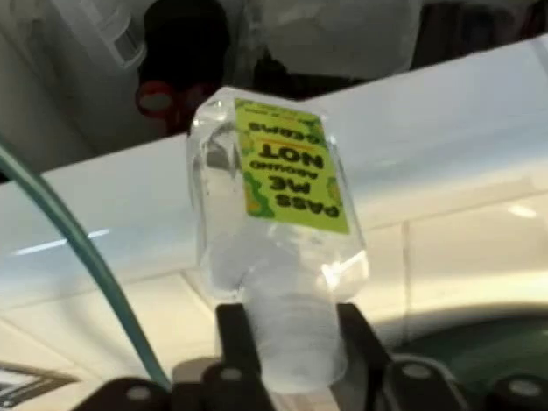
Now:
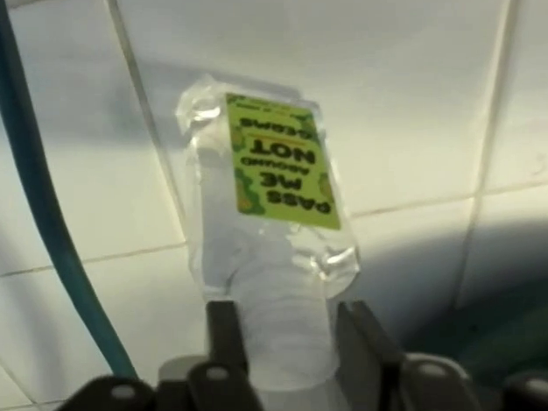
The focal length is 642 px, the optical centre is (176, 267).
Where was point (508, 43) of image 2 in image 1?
[405, 262]
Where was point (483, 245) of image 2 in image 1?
[416, 318]
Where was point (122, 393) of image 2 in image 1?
on the gripper
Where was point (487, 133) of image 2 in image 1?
[403, 287]
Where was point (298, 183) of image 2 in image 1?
moved
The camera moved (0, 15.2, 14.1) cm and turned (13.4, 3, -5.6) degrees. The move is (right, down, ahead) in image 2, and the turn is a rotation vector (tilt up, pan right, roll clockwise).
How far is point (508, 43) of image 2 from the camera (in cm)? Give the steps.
Match in image 1: (405, 262)
Lens distortion: small
With the camera's turn undone = (405, 262) rotated by (-13.4, -3, 5.6) degrees = (366, 435)
Parallax in y = 435 − 43 = 392 px
Pixels from centre = 435 − 267 = 168 px
Depth = (focal length × move down − pixels from centre × move ahead) / parallax = (642 × 15.2 − 168 × 14.1) / 392 = (9758.4 − 2368.8) / 392 = 7389.6 / 392 = 18.9 cm
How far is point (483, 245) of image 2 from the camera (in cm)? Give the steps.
Match in image 1: (416, 318)
Lens distortion: small
With the camera's turn undone = (416, 318) rotated by (-13.4, -3, 5.6) degrees = (376, 495)
Parallax in y = 495 − 245 = 250 px
Pixels from centre = 495 − 267 = 228 px
Depth = (focal length × move down − pixels from centre × move ahead) / parallax = (642 × 15.2 − 228 × 14.1) / 250 = (9758.4 − 3214.8) / 250 = 6543.6 / 250 = 26.2 cm
